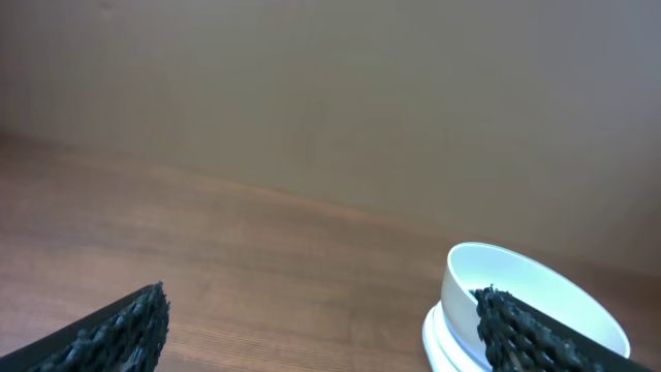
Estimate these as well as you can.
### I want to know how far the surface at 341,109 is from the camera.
Approximately 58.2 centimeters.

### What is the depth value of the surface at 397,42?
Approximately 54.3 centimeters.

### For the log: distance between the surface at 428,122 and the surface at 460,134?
Approximately 6.5 centimeters.

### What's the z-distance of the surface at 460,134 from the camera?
Approximately 60.6 centimeters.

